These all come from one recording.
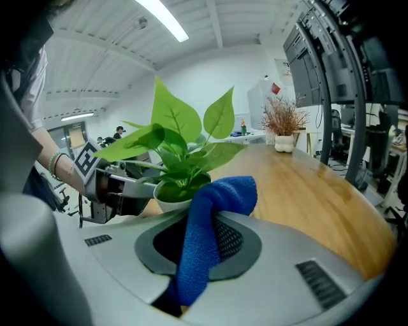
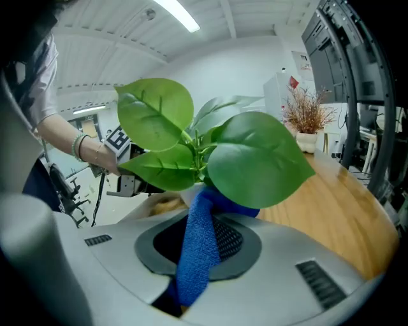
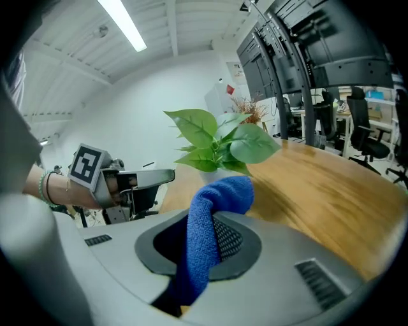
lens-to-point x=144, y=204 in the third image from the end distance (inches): 6.9
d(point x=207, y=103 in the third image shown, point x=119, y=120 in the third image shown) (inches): 77.1
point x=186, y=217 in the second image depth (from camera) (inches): 3.3
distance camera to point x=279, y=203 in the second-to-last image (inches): 5.8
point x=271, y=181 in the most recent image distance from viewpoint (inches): 8.3
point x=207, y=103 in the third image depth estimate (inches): 68.4
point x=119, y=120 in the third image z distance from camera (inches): 63.6
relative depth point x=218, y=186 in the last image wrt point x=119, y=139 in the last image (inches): -64.3
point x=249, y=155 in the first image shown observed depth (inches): 17.7
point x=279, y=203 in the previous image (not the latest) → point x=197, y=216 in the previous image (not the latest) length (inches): 6.6
